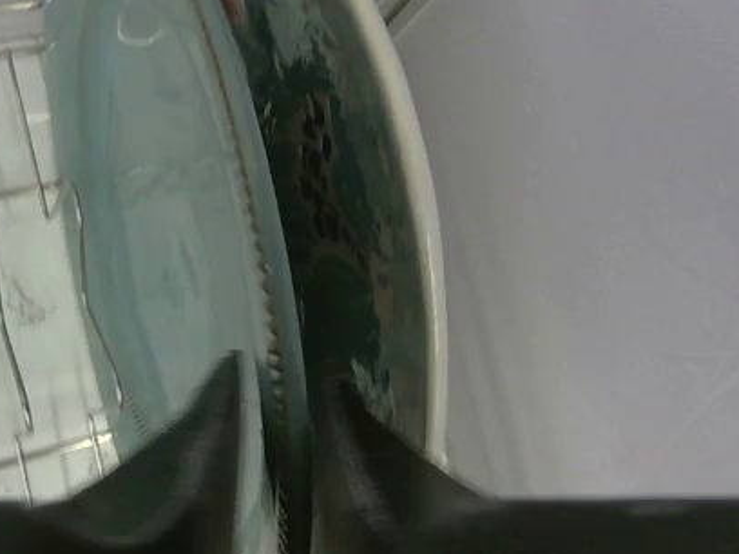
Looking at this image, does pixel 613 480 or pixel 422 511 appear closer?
pixel 422 511

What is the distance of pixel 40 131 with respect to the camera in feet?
1.029

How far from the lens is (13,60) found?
0.312 m

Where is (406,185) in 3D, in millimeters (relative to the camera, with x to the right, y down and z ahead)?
(6, -15, 116)

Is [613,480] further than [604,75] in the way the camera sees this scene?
Yes

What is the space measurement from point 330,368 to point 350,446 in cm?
3.7

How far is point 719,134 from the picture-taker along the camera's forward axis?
0.726ft

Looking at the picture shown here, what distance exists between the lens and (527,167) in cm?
30.1

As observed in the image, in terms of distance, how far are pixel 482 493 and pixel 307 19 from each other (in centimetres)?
8.9

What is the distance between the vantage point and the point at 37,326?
0.303m

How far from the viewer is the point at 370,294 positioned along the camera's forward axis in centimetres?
13.0

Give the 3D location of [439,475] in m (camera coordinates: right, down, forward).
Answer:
(0.009, 0.025, 0.092)

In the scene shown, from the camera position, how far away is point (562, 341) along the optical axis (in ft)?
1.004

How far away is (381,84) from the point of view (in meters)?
0.117

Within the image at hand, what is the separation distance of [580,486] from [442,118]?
0.178 metres

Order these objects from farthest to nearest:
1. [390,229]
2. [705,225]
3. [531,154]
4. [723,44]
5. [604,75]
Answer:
[531,154] > [604,75] > [705,225] > [723,44] > [390,229]

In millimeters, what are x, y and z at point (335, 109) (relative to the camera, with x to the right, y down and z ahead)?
(-6, -30, 128)

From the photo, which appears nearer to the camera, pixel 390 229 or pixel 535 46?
pixel 390 229

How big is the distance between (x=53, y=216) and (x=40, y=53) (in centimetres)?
7.7

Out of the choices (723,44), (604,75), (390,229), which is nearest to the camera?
(390,229)

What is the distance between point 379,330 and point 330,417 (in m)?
0.021

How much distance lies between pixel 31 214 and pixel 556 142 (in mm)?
228

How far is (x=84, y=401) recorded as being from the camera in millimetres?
306
